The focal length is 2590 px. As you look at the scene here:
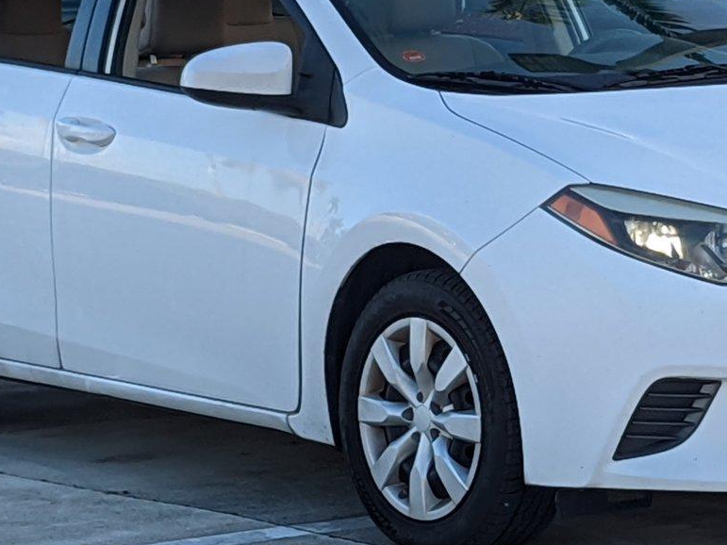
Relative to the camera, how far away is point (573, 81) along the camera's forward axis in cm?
643

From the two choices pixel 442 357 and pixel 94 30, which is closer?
pixel 442 357

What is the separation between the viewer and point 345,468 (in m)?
7.46

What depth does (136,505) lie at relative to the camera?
694cm

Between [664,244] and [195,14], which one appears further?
[195,14]

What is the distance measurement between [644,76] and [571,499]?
1.16m

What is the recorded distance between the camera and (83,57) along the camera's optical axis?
7.32 metres

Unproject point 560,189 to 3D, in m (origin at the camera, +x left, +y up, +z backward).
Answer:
(-0.44, 0.19, -5.84)

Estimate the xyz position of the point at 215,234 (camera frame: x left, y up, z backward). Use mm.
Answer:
(380, 98, -6670)

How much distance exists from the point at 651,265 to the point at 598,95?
71 centimetres

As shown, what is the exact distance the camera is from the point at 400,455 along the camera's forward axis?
6.21 m

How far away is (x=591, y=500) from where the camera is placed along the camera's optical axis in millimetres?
5968

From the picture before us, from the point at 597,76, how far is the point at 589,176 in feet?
2.31

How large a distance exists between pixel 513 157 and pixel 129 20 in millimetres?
1731

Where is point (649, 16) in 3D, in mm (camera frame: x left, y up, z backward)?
(-766, 687, -6918)

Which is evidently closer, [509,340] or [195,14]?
[509,340]

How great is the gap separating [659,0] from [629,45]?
353 mm

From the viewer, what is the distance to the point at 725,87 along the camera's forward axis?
642cm

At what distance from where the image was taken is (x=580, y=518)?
6742 millimetres

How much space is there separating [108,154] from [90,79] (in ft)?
1.02

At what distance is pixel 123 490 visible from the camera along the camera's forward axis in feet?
23.5
